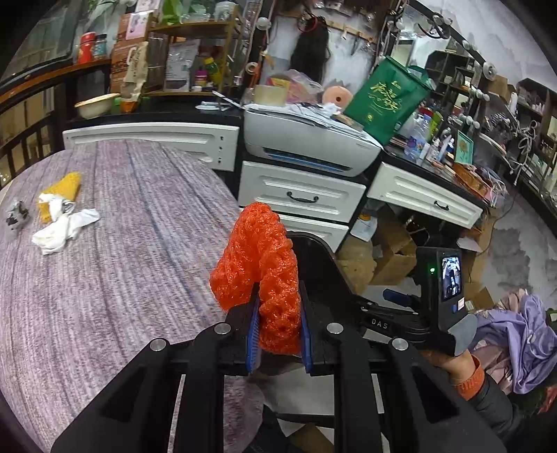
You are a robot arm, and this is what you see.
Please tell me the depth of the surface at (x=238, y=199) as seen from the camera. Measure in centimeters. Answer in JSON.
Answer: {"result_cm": 72.7}
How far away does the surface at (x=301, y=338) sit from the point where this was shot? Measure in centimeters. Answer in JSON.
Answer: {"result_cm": 8.6}
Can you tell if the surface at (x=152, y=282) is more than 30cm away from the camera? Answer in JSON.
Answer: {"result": false}
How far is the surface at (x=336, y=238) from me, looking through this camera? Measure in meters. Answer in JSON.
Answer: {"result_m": 0.838}
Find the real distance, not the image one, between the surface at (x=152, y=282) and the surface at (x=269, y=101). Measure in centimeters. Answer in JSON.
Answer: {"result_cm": 57.4}
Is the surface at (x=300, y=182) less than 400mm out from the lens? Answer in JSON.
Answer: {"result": false}
